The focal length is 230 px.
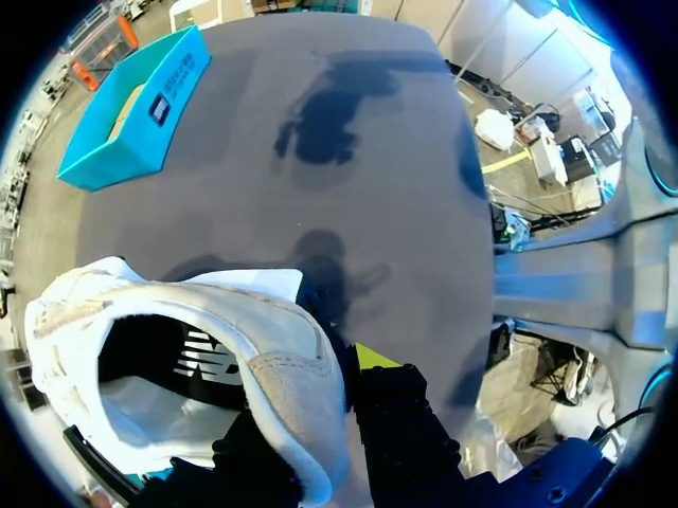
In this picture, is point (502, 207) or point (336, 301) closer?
point (336, 301)

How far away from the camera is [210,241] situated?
310mm

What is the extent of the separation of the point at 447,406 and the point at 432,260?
0.29 metres

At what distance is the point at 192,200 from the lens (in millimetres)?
311

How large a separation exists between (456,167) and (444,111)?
151 mm

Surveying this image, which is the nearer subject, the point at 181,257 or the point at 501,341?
the point at 181,257

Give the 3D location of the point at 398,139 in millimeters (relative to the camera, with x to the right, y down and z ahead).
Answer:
(112, -219, 354)

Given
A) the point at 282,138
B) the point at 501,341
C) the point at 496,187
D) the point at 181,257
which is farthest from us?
the point at 496,187

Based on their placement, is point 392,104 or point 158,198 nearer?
point 158,198

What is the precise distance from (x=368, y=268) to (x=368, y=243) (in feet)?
0.12

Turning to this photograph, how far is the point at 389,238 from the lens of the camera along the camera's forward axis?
0.34m

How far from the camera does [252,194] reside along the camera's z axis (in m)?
0.32

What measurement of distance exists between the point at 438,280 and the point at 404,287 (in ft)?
0.21

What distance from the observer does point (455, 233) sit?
0.35 metres

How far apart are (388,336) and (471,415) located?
305mm

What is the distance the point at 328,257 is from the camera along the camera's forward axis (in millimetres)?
326

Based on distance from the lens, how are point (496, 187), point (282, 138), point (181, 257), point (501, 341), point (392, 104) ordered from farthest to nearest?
1. point (496, 187)
2. point (501, 341)
3. point (392, 104)
4. point (282, 138)
5. point (181, 257)

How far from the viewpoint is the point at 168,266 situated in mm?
299

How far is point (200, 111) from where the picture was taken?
1.062ft

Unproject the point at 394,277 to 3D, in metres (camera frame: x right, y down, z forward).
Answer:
(0.088, 0.028, 0.333)

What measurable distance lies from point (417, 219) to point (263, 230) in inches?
9.60

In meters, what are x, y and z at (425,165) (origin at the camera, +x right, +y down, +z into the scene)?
(0.158, -0.168, 0.355)

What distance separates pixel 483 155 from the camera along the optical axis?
127.2cm
